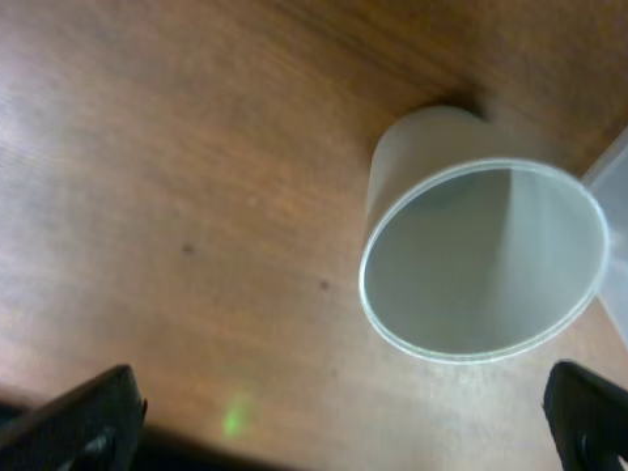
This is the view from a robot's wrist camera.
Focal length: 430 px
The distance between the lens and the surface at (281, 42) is 17.1 cm.
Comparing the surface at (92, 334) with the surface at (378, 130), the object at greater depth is the surface at (92, 334).
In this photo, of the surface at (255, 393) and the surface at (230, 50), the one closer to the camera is the surface at (230, 50).
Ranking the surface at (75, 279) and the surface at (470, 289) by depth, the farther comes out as the surface at (75, 279).
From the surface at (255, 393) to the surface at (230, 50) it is 22.2 cm.
